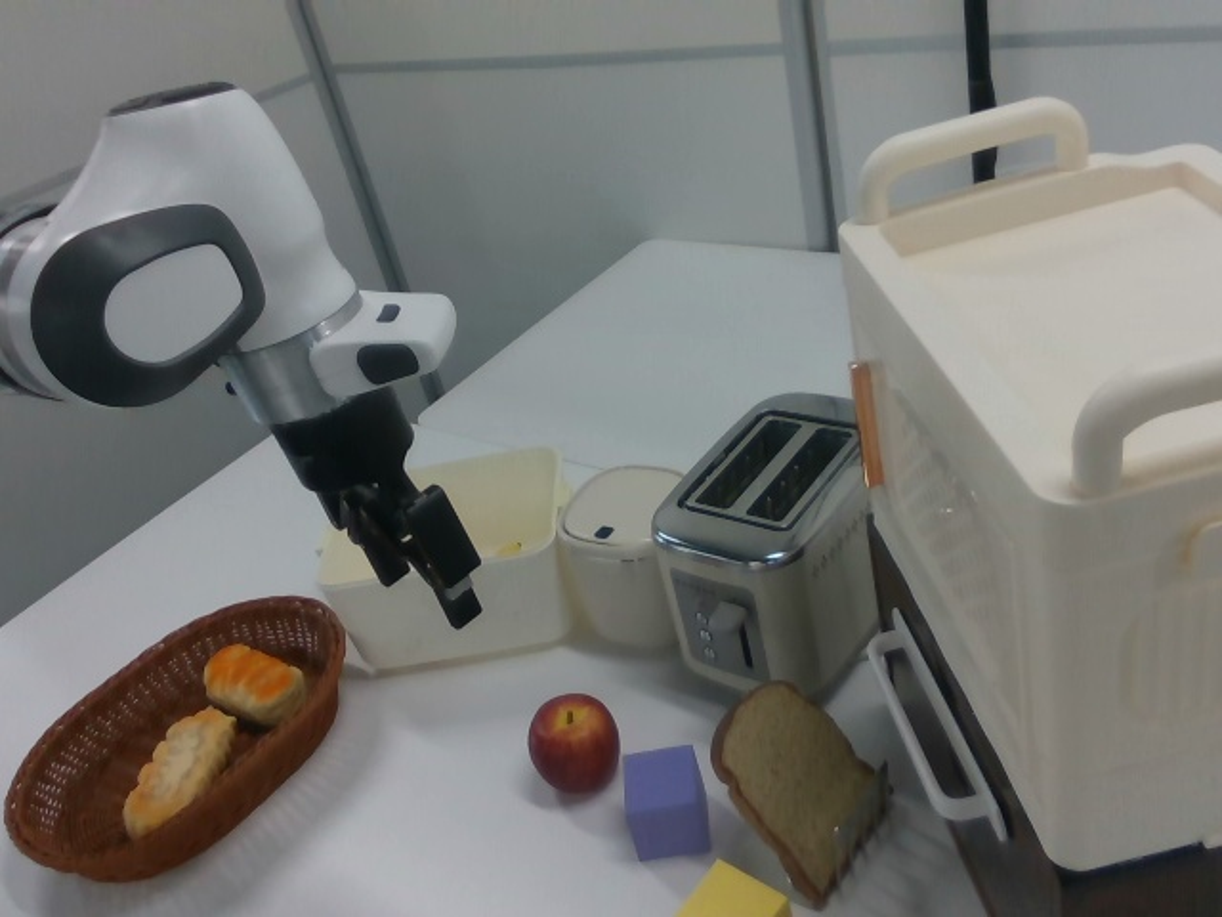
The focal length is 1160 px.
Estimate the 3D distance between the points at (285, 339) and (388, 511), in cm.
12.4
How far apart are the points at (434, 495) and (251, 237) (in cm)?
17.7
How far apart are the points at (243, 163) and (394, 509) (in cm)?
21.4
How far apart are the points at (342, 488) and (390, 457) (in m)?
0.03
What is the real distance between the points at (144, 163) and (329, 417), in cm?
17.6
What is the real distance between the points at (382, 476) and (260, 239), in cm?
15.7
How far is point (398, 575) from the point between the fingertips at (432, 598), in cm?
4.4
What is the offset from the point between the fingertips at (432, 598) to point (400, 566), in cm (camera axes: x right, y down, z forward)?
-2.7, -1.9, 3.1
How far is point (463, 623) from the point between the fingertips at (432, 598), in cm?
5.3
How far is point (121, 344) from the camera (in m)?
0.54
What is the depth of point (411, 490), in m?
0.69
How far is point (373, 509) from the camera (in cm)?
70.7
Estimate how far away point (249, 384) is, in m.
0.64
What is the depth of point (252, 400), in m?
0.65
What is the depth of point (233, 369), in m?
0.64
